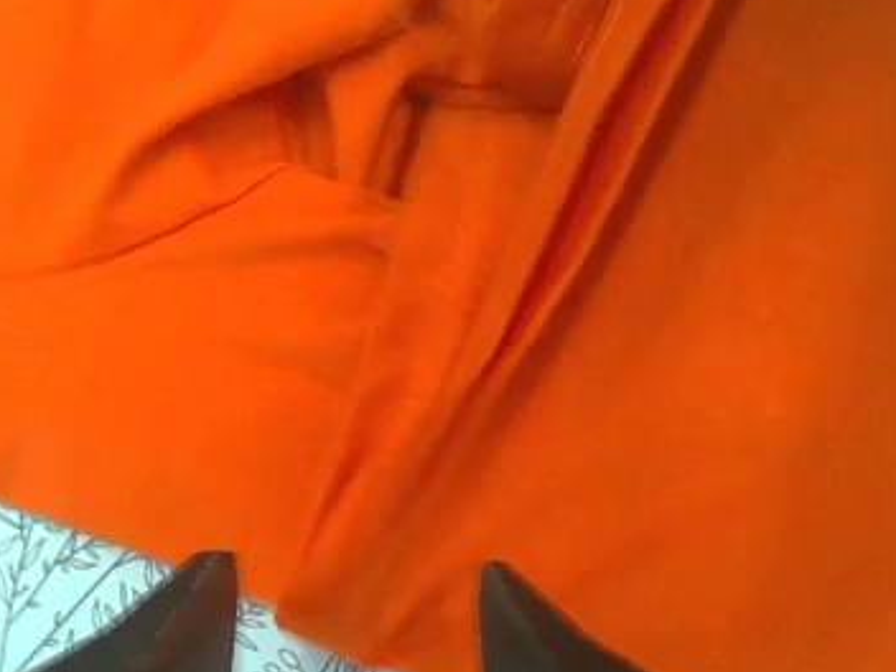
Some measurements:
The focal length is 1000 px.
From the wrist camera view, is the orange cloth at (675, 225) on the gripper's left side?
No
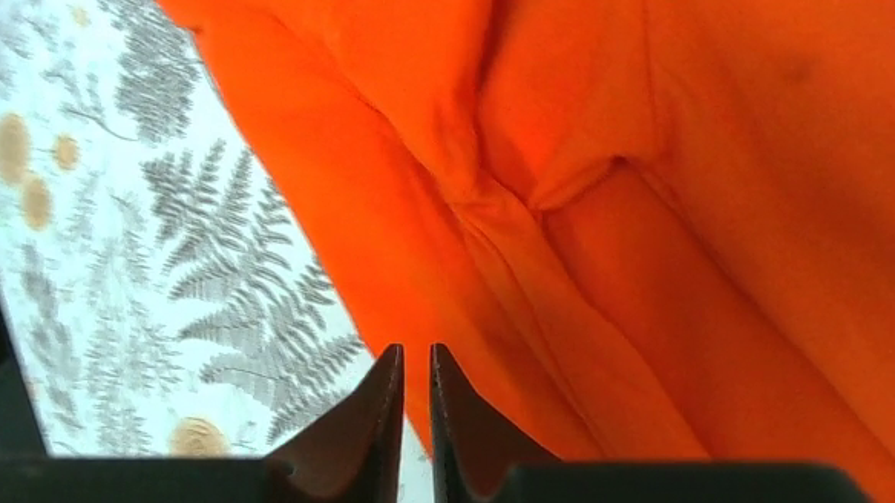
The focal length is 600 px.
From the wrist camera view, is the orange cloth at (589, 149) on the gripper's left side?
No
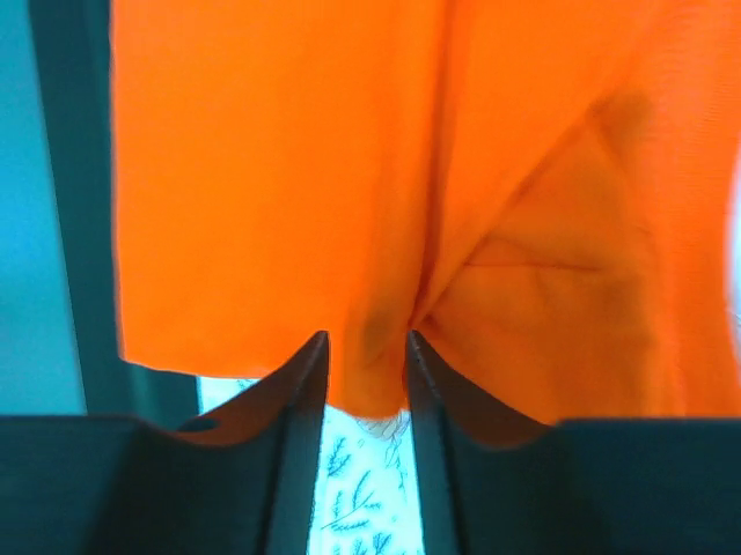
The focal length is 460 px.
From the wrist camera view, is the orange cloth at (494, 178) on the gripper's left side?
No
